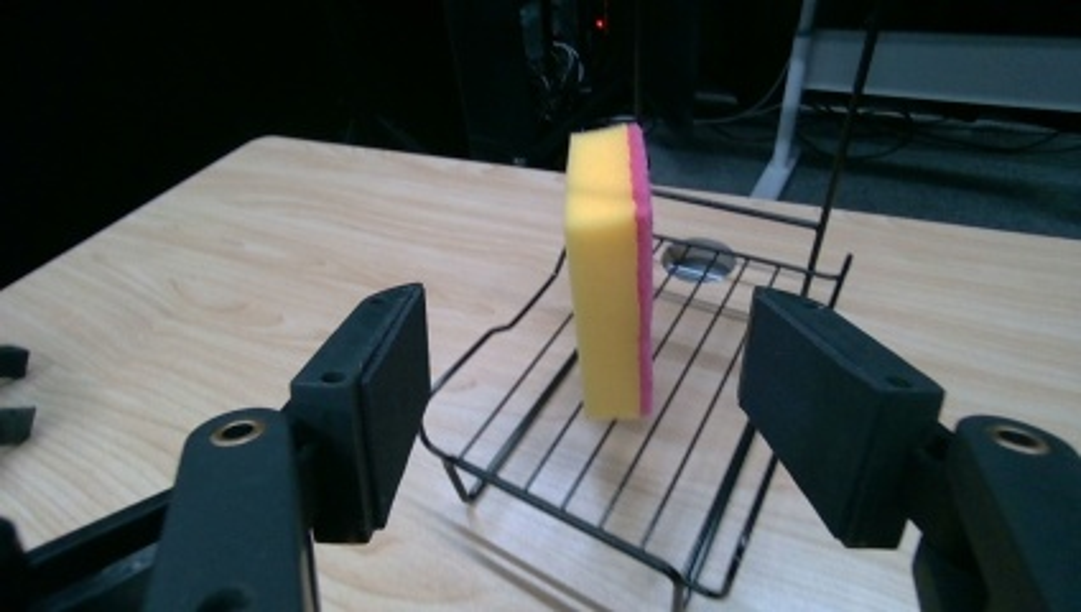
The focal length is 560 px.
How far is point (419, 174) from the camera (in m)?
0.53
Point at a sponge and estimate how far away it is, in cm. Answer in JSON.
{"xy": [610, 210], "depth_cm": 18.5}
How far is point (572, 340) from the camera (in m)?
0.34
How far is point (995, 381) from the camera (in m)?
0.28
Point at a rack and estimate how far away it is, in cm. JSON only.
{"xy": [653, 483], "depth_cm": 26.5}
